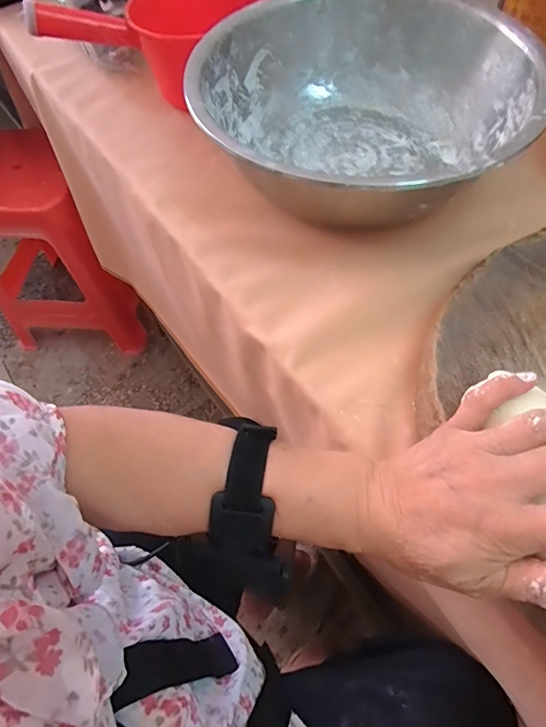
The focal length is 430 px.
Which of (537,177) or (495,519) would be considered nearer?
(495,519)

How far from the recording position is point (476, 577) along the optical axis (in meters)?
0.22

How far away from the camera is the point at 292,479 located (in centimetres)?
24.8

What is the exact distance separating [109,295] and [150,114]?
556mm

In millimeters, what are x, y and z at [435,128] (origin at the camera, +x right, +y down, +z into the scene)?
(198, -289, 525)

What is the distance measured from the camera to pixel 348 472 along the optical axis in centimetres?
25.7

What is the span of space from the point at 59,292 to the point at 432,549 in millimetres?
1381

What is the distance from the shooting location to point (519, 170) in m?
0.45

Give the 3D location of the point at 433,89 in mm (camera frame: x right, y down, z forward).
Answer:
(196, -335, 522)

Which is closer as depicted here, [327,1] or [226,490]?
[226,490]

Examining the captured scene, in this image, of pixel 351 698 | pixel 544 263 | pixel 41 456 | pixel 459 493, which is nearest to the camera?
pixel 41 456

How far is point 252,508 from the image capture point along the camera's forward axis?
24.3 centimetres

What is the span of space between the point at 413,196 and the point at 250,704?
0.43 meters

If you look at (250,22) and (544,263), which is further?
(250,22)

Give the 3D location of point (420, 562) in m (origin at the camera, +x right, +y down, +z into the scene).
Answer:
(0.076, 0.103, 0.229)

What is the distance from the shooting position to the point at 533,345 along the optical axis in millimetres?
331

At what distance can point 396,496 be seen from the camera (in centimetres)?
24.4

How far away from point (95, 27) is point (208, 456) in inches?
20.65

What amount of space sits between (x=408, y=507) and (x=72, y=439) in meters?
0.19

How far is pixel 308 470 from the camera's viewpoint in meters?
0.25

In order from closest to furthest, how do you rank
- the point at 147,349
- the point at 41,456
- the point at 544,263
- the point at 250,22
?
the point at 41,456
the point at 544,263
the point at 250,22
the point at 147,349

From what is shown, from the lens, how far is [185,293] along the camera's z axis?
1.752ft

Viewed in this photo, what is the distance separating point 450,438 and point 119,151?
19.91 inches
